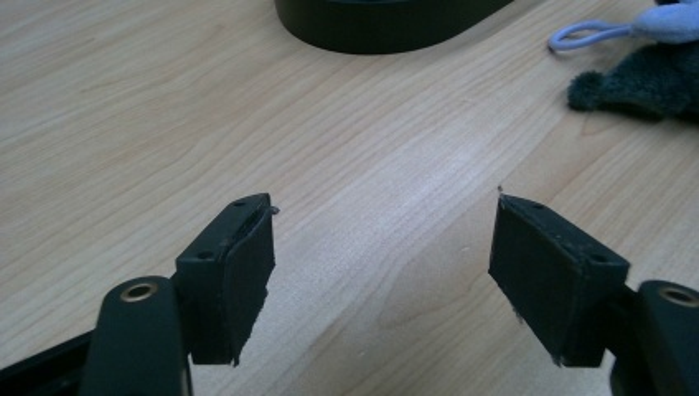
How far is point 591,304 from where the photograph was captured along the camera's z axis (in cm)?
6.6

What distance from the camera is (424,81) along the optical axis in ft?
0.641

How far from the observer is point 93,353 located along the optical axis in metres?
0.051

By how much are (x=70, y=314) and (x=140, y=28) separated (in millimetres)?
208

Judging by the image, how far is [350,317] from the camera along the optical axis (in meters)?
0.127

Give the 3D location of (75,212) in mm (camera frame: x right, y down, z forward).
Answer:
(-128, 6, 166)

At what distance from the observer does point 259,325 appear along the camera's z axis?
12.8cm

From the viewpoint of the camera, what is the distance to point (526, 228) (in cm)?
8.2

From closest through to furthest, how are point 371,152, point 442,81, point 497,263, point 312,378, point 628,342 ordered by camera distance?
1. point 628,342
2. point 497,263
3. point 312,378
4. point 371,152
5. point 442,81

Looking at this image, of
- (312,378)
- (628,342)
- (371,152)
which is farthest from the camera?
(371,152)

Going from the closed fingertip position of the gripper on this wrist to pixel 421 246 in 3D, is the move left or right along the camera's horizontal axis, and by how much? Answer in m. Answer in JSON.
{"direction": "right", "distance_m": 0.018}

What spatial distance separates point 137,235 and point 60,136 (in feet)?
0.310

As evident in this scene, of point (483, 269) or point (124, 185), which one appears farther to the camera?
point (124, 185)

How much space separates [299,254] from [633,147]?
0.154 m

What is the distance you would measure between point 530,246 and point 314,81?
0.158 metres

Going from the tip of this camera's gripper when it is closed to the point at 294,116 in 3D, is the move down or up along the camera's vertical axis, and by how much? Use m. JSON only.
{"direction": "up", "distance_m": 0.051}

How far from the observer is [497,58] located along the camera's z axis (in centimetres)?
20.0

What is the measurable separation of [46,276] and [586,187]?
227 millimetres

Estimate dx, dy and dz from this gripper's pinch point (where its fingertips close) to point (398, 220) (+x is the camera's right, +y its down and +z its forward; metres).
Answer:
(0.010, 0.002, 0.034)

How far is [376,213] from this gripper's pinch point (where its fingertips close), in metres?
0.037

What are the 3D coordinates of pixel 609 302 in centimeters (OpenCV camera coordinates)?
(4.8, 1.9, 6.6)

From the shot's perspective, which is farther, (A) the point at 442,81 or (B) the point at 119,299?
(A) the point at 442,81

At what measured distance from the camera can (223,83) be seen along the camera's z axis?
21.0 centimetres

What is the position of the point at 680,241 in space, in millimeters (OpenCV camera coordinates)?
(123, 16, 132)

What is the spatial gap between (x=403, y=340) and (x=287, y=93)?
14.3 centimetres

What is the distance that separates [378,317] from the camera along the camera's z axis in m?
0.126

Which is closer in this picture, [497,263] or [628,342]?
[628,342]
